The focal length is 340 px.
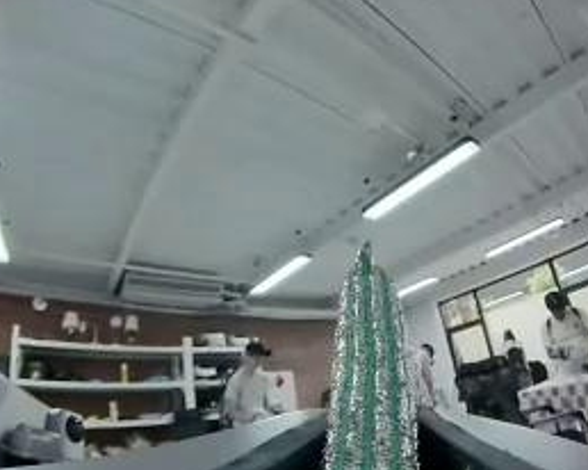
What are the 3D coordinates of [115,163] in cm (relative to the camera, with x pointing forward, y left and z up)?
(278.3, 148.4, 58.1)

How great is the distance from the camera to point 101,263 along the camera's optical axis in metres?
3.942

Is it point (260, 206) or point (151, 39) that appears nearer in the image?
point (151, 39)

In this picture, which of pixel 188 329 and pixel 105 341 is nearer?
pixel 105 341

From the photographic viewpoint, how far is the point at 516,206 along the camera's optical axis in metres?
3.903

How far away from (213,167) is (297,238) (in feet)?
5.279

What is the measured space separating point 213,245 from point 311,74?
2.613 meters

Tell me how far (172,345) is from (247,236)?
198.2cm

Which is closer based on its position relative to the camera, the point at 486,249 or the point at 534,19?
the point at 534,19

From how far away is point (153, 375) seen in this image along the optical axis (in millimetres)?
4253

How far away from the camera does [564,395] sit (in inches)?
69.57

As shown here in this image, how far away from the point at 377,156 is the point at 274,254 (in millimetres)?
2156

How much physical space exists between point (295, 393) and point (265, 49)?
4.495 m

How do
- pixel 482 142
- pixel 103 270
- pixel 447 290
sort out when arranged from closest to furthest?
pixel 482 142 < pixel 103 270 < pixel 447 290

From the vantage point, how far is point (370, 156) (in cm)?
297.5

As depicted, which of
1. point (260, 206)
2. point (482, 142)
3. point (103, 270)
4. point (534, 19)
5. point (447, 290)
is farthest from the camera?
point (447, 290)

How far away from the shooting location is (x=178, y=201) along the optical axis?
337.2 cm

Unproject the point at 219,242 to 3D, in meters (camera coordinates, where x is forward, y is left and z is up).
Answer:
(4.203, 0.892, -0.094)

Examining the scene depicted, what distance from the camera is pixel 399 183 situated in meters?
2.726

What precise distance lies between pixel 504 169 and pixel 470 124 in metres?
1.040

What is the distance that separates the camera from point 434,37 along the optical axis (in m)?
1.886

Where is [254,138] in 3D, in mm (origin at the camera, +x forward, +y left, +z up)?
(2708, 327, 758)

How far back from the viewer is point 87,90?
212.6 cm
